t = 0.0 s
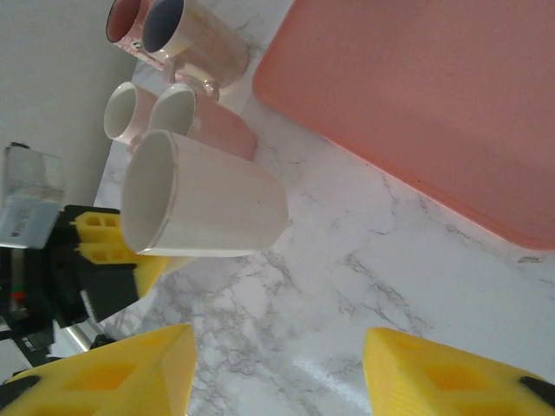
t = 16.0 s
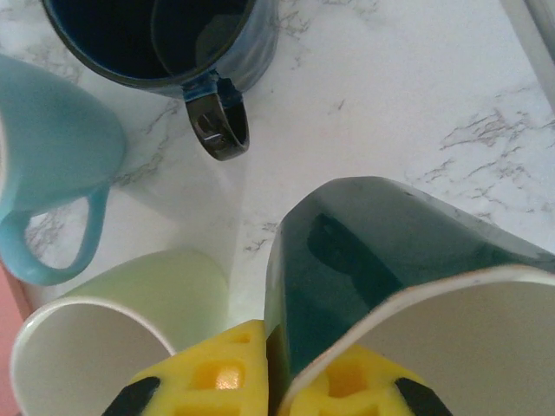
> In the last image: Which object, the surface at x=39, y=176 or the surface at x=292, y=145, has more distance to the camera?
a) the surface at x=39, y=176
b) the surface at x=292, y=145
b
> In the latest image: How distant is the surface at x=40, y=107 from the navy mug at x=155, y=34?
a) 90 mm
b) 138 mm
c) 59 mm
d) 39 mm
a
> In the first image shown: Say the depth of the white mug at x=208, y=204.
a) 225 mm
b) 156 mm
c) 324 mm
a
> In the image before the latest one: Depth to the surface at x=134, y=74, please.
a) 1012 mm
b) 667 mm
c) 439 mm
b
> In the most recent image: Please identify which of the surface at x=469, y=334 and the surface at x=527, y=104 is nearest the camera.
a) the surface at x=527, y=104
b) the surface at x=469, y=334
b
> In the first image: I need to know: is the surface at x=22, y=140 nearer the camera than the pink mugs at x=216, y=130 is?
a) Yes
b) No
b
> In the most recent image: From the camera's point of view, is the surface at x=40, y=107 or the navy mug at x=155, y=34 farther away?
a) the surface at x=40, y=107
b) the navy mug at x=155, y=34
b
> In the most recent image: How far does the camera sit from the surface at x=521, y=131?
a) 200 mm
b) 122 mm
a
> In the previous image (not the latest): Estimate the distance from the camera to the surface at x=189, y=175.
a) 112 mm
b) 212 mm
b
